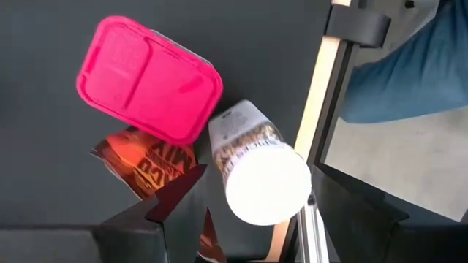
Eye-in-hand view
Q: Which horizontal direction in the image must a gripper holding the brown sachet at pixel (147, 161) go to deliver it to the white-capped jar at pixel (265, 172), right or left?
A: right
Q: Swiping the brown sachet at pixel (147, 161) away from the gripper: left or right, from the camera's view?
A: left
